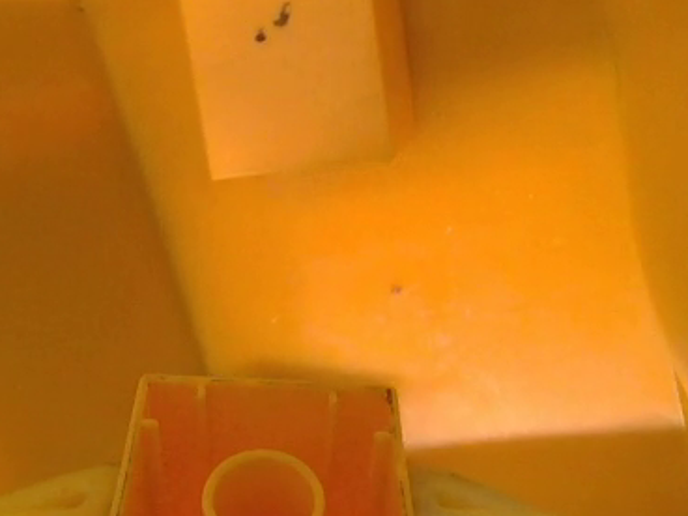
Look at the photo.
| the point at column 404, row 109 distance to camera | 133 mm. |
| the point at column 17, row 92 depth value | 126 mm. |
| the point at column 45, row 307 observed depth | 124 mm. |
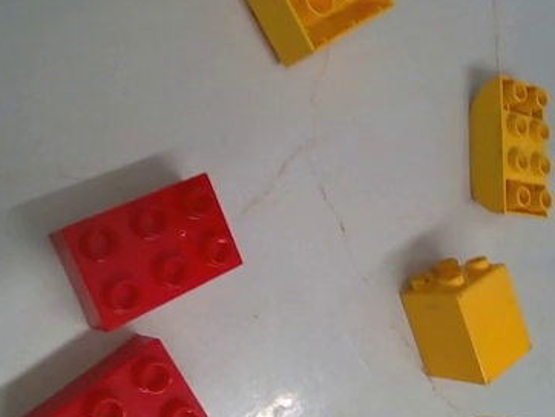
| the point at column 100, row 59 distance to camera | 195 mm. |
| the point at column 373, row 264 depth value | 245 mm. |
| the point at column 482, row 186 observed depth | 275 mm. |
